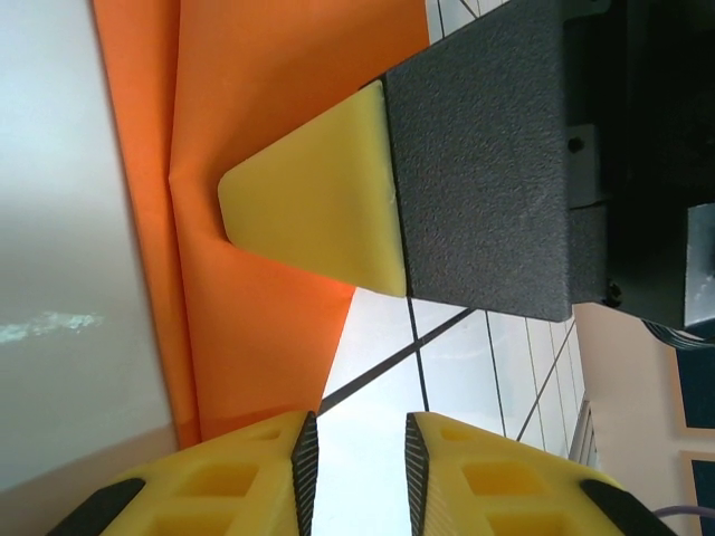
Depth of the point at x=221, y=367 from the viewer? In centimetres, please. 9.6 cm
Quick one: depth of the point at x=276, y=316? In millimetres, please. 110 mm
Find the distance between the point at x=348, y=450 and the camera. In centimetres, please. 13.5 cm
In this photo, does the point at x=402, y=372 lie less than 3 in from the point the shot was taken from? no
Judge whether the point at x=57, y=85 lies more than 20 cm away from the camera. no
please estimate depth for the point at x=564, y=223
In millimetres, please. 73 mm
